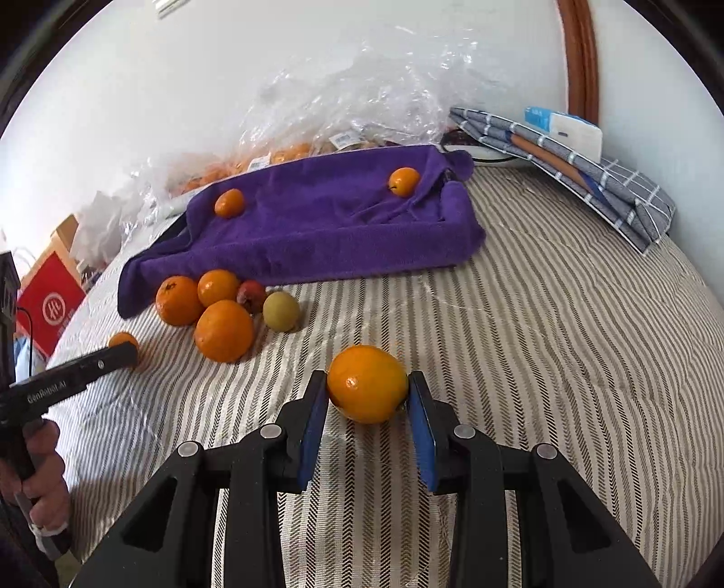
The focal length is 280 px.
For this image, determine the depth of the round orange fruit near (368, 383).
Roughly 10.1 cm.
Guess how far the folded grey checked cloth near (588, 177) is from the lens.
I'd estimate 19.2 cm.
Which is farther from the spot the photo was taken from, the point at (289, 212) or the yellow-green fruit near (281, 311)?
The point at (289, 212) is further away.
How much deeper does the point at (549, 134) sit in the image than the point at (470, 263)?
The point at (549, 134) sits 7.0 cm further back.
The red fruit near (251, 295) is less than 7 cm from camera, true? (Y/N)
N
